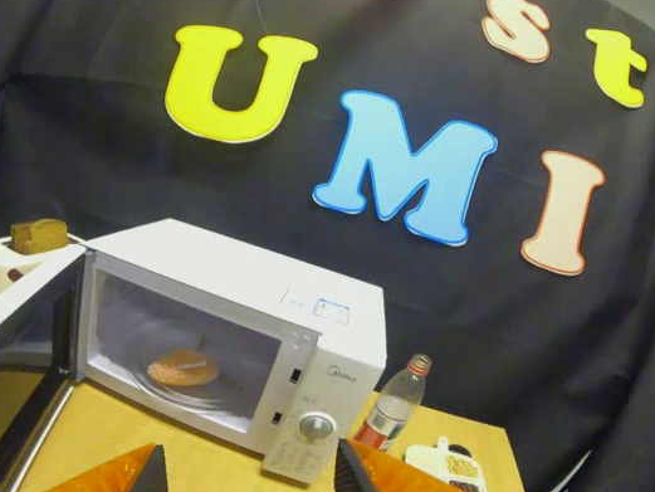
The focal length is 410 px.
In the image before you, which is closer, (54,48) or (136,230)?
(136,230)

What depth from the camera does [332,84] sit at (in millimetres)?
827

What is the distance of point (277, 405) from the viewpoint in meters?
0.460

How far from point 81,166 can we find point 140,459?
98.0cm

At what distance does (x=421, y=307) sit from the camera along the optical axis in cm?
84.6

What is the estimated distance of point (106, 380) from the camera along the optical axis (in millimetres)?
489

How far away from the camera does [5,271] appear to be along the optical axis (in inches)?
17.95

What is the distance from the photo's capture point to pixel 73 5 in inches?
30.87

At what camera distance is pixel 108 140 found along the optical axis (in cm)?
85.0

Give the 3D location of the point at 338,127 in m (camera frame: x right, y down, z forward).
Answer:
(0.032, -0.287, 0.835)

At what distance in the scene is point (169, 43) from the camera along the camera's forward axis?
0.809 metres

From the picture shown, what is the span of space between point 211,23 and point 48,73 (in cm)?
49.0

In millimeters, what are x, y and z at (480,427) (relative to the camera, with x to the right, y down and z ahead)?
(351, 423, 747)

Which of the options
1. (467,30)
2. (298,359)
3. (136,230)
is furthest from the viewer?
(467,30)

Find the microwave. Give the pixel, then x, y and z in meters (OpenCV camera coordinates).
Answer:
(247, 311), at (-0.089, 0.083, 0.438)

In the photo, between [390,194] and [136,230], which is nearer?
[136,230]

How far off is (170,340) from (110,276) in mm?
134

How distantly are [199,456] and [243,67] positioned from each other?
0.874 metres
